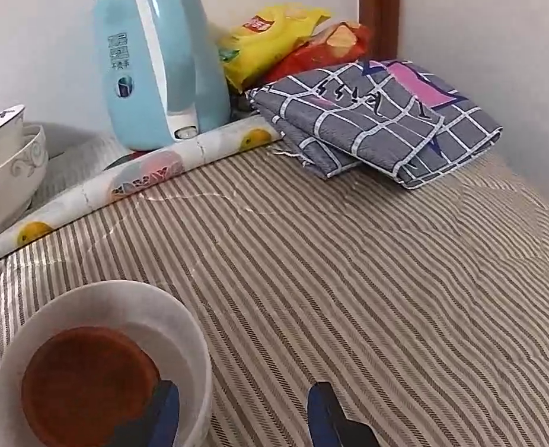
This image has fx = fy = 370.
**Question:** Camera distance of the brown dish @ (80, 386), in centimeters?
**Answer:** Roughly 14.5 cm from the viewpoint.

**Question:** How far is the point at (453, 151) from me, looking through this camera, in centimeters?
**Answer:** I'd estimate 38.7 cm.

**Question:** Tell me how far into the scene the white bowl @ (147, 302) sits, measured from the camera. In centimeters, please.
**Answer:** I'd say 18.2 cm.

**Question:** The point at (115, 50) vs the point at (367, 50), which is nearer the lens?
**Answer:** Closer: the point at (115, 50)

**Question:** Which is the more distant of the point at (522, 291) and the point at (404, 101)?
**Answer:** Looks like the point at (404, 101).

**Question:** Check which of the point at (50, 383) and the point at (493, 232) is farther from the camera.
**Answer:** The point at (493, 232).

